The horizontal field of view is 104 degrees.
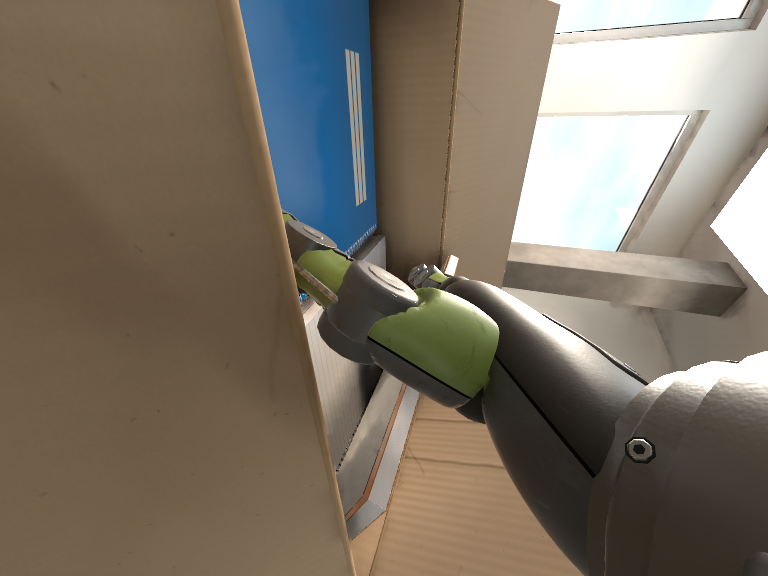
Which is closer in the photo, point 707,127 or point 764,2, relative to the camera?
point 764,2

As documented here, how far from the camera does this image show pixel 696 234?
2.490 meters

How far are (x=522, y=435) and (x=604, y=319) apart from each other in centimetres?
358.6

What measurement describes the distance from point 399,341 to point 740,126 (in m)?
3.283

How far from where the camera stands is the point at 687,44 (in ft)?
6.105

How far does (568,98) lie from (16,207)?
293.1 centimetres

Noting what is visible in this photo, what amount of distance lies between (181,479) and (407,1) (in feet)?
1.172

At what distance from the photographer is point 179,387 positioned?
0.069 metres

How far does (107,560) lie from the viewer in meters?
0.086

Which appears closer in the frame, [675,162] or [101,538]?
[101,538]

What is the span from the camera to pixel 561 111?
227.2 centimetres

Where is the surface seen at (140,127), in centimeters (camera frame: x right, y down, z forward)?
(-3.7, -2.5, 4.6)

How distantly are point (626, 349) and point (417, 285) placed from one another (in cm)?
333.4

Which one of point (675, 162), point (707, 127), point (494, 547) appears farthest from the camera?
point (675, 162)

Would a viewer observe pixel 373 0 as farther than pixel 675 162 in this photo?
No

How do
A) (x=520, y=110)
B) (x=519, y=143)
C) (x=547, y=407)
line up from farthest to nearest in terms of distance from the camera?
(x=519, y=143) → (x=520, y=110) → (x=547, y=407)

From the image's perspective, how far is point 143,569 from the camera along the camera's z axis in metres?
0.094

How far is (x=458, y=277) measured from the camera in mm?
141

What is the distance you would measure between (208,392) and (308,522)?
0.275 ft

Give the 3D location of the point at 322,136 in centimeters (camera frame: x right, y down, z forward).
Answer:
(-4.6, -11.4, 22.7)

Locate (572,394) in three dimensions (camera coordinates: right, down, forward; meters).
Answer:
(0.038, 0.021, 0.060)

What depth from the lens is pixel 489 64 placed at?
29.7 cm

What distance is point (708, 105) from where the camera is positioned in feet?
6.587
